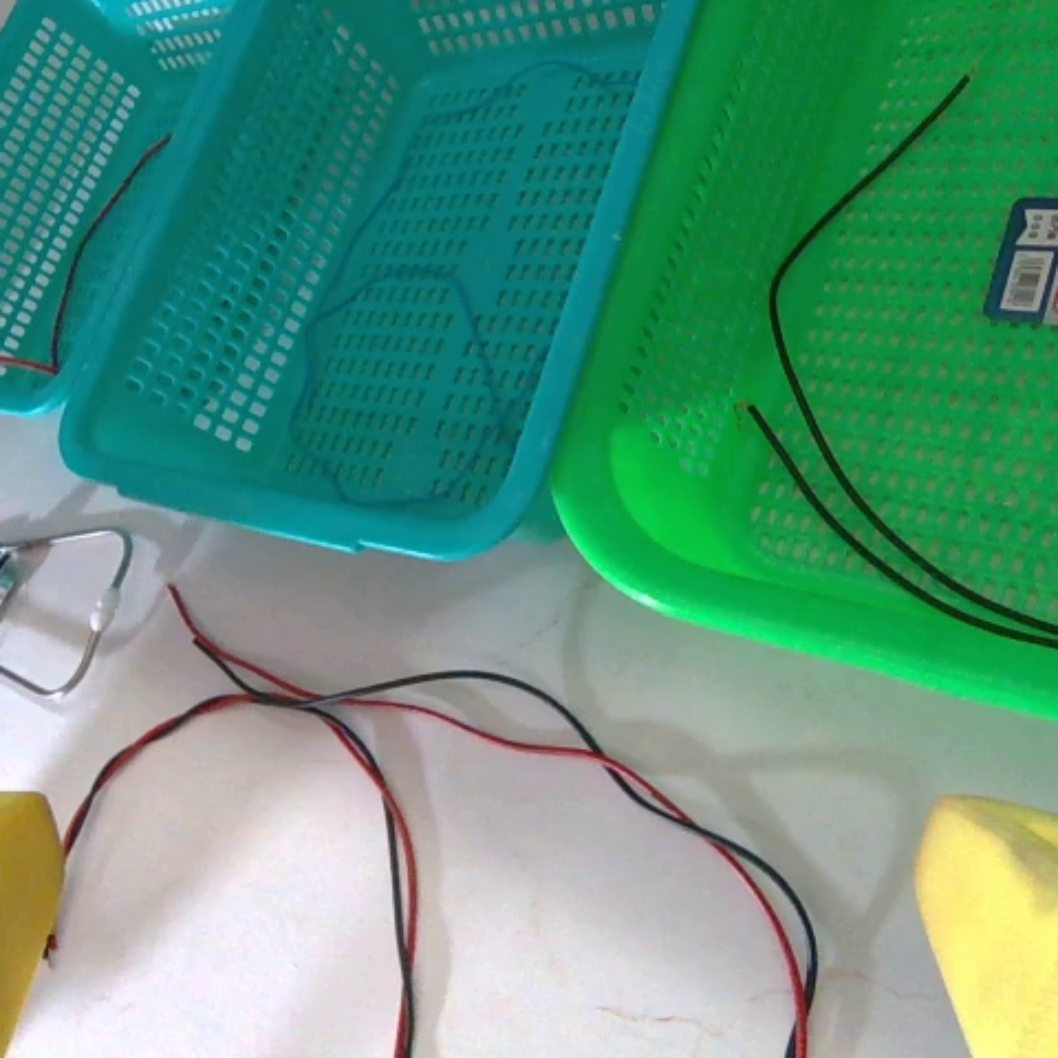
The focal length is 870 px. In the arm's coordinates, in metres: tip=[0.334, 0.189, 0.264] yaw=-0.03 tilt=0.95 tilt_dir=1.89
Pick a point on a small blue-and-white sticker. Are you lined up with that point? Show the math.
Small blue-and-white sticker: at (1052, 258)
Going straight down, the gripper lands at: (795, 880)
Error right in the picture ≈ 0.125 m
Error up in the picture ≈ 0.217 m
Picture right, in the arm's axes = (cos(yaw), sin(yaw)) = (cos(-0.03), sin(-0.03)) = (1.000, -0.030)
Picture up, in the arm's axes = (-sin(yaw), cos(yaw)) = (0.030, 1.000)
Move = error right × picture right + error up × picture up = 0.125 × (1.000, -0.030) + 0.217 × (0.030, 1.000) = (0.132, 0.213) m
New position = tip + move = (0.334, 0.189) + (0.132, 0.213) = (0.466, 0.402) m
Distance to move = √(0.132² + 0.213²) = 0.251 m
Lined up (within 0.02 m)? 0.251 ≥ 0.02, so no
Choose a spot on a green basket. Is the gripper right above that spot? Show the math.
Green basket: at (768, 607)
Going straight down, the gripper lands at: (795, 880)
Error right in the picture ≈ 0.015 m (measured in the arm's xy plane; from this camera angle, the point appears left of the landing spot)
Error up in the picture ≈ 0.069 m
Picture right, in the arm's axes = (cos(yaw), sin(yaw)) = (cos(-0.03), sin(-0.03)) = (1.000, -0.030)
Picture up, in the arm's axes = (-sin(yaw), cos(yaw)) = (0.030, 1.000)
Move = error right × picture right + error up × picture up = 0.015 × (1.000, -0.030) + 0.069 × (0.030, 1.000) = (0.017, 0.069) m
New position = tip + move = (0.334, 0.189) + (0.017, 0.069) = (0.351, 0.258) m
Distance to move = √(0.017² + 0.069²) = 0.071 m
Lined up (within 0.02 m)? 0.071 ≥ 0.02, so no
